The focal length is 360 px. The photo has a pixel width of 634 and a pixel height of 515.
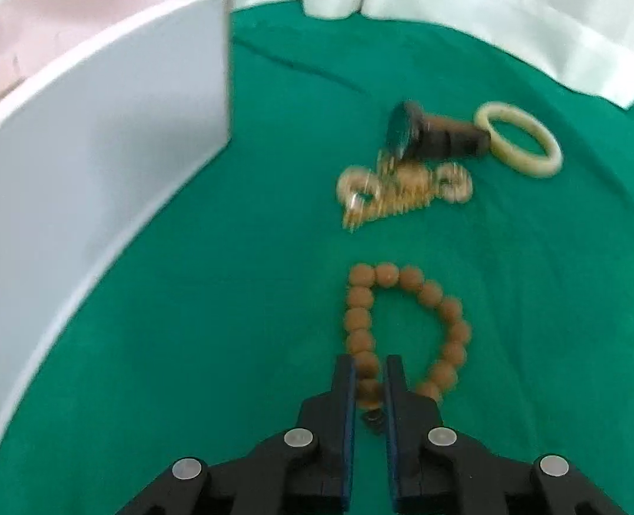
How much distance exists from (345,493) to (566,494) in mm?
44

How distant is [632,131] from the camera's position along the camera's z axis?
0.305 m

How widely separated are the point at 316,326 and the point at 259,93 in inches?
6.87

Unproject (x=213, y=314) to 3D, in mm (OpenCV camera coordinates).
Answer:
(-44, 23, 147)

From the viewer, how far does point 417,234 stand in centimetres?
17.8

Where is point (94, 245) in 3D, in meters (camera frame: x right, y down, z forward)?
(-0.099, -0.006, 0.139)

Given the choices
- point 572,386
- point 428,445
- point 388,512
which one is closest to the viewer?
point 428,445

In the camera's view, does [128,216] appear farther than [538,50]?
No

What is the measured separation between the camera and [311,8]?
0.324 meters

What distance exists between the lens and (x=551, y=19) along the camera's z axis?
28.9 cm

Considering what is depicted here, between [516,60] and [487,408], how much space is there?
396 millimetres

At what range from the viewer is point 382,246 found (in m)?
0.172

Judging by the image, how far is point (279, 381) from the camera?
134 mm

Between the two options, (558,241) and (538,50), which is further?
(538,50)

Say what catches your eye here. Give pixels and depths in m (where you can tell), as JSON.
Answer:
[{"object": "brown wooden bead bracelet", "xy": [416, 319]}, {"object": "pink lid", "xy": [45, 166]}, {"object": "cream bangle", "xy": [518, 145]}, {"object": "green cloth", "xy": [604, 325], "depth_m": 0.154}, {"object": "dark watch", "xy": [427, 134], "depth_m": 0.185}]

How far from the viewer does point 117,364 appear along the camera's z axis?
13.0 cm

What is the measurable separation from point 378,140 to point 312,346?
0.456 ft

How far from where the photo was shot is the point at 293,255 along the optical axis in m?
0.166
